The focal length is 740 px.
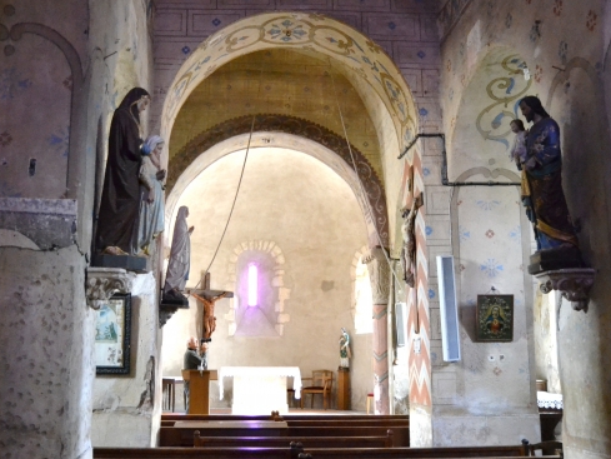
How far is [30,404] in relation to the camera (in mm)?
4612

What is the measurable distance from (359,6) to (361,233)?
933 centimetres

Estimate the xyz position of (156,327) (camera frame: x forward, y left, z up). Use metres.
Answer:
(8.92, 1.80, -1.18)

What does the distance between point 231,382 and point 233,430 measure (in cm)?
894

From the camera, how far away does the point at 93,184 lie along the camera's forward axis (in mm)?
5257

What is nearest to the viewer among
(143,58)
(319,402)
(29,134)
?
(29,134)

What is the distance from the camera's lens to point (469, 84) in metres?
8.48

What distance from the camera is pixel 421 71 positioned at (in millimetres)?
9395

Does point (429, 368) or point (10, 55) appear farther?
point (429, 368)

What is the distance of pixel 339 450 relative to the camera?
6.87 meters

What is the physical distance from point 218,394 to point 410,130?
10.1 m

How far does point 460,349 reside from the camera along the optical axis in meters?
8.75

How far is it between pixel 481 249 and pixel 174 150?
5377mm

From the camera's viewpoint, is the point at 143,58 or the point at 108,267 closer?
the point at 108,267

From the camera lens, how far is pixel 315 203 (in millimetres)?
18597

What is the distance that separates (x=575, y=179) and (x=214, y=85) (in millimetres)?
7659

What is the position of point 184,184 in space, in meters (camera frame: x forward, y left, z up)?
(12.12, 2.00, 0.74)

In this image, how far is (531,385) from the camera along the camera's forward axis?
8.90 meters

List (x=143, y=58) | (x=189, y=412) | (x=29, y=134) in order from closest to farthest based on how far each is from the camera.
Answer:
(x=29, y=134), (x=143, y=58), (x=189, y=412)

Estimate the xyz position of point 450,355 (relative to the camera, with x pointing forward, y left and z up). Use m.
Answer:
(8.64, -1.63, -1.43)

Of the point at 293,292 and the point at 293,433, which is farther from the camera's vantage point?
the point at 293,292

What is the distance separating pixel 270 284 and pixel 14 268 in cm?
1436

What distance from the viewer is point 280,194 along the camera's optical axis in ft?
61.0
